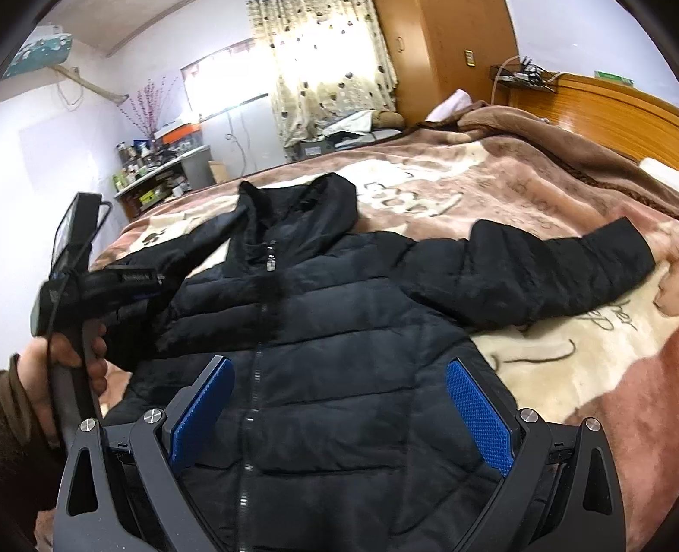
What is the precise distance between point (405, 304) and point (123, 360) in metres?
0.401

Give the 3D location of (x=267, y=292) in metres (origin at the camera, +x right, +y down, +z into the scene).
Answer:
(-0.100, 0.023, 0.363)

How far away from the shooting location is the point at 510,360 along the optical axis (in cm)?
23.0

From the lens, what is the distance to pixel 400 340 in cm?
26.3

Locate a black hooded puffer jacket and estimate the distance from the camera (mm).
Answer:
(340,341), 276 mm

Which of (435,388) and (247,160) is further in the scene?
(247,160)

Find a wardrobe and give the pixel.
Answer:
[444, 48]

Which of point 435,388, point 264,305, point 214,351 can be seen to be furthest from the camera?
point 264,305

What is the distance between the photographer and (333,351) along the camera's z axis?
0.268 metres

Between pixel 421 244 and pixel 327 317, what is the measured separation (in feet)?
0.587

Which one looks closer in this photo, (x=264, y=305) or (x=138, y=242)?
(x=264, y=305)

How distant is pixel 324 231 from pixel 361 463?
1.064 feet

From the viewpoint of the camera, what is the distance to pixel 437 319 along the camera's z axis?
10.87 inches

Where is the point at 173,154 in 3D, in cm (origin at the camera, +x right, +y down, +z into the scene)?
(-116.1, -86.8, 145.9)

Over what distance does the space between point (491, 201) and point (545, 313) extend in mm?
332

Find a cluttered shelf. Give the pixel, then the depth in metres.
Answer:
[159, 173], 1.492 metres

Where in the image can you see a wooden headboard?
(621, 112)

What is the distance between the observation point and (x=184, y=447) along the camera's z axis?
0.200ft

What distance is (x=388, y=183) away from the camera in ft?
2.238

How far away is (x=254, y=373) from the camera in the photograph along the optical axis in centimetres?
26.6

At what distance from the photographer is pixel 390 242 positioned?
391 mm

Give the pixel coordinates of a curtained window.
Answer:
(323, 65)
